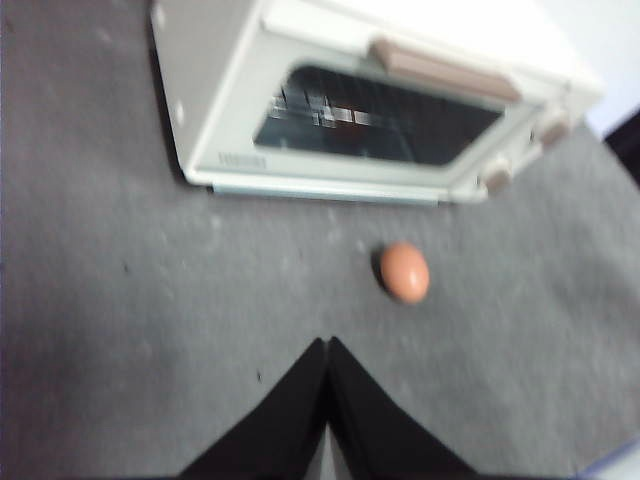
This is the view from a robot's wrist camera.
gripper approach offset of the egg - 0.287 m.
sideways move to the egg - Right by 0.070 m.
